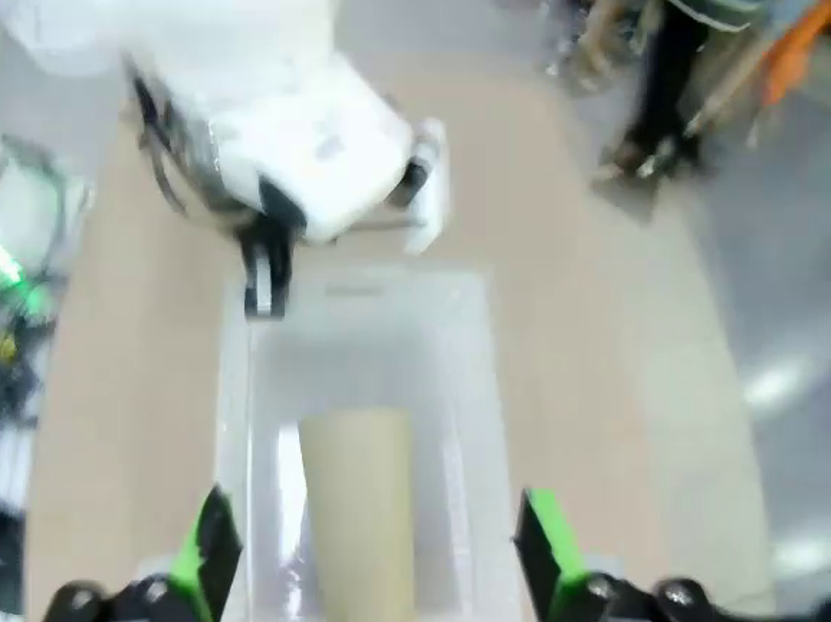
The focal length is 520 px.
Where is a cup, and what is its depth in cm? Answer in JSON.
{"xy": [358, 514], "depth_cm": 30.8}
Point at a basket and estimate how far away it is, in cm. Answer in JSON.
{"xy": [236, 414], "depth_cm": 44.4}
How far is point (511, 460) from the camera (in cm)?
44.2
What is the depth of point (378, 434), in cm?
31.4
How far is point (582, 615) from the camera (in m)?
0.08
